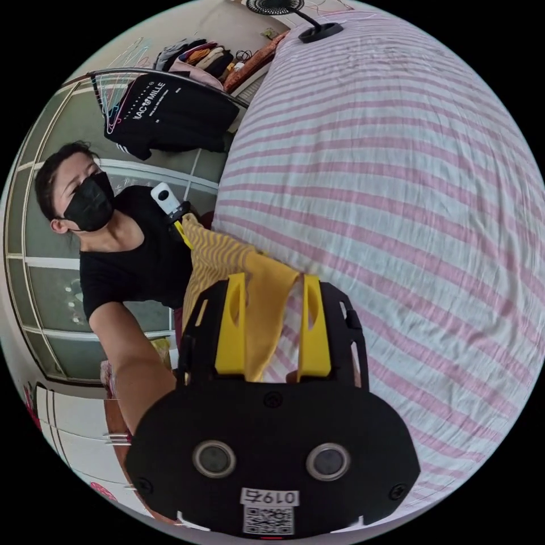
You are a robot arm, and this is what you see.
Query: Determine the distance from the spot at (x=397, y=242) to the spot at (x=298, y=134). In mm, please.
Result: 311mm
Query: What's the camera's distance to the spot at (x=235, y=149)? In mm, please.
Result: 448mm
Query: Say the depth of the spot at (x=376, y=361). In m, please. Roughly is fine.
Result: 0.17m
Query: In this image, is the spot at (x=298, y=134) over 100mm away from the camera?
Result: yep
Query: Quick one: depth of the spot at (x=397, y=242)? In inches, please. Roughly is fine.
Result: 6in
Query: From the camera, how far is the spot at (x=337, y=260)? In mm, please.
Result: 215mm
